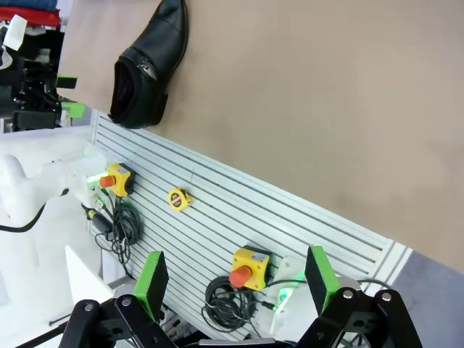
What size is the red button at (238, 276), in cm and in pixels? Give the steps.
Real size ~ 5.0 cm
Edge pixels: (232, 284), (247, 266)
Size in the image = sqrt((247 - 232)**2 + (284 - 266)**2) = 23 px
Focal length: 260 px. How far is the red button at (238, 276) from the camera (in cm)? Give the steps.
Distance = focal length * real size / size in the image = 260 * 5.0 / 23 = 56.5 cm
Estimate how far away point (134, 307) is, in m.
0.092
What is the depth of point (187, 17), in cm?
42.1
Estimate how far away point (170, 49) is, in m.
0.423
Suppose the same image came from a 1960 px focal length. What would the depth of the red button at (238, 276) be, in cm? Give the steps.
Distance = focal length * real size / size in the image = 1960 * 5.0 / 23 = 426.1 cm
